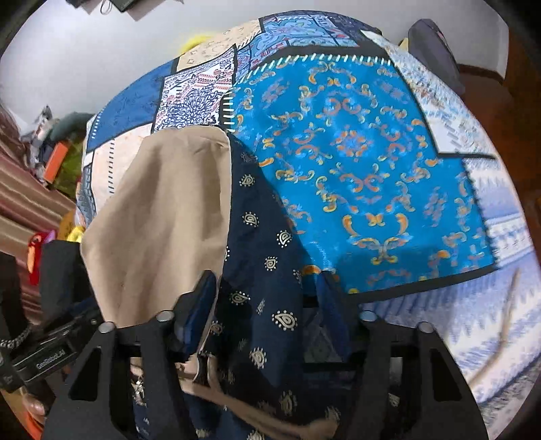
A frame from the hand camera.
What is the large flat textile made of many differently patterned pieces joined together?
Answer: A patchwork bedspread
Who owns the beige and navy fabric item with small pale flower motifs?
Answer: Can't tell from the photo
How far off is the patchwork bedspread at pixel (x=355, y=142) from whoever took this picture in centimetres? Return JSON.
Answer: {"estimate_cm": 16.3}
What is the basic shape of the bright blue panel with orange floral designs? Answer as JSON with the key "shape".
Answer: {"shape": "rectangle"}
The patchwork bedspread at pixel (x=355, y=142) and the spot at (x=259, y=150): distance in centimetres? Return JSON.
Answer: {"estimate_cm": 8.7}
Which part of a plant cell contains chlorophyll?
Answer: The chloroplast
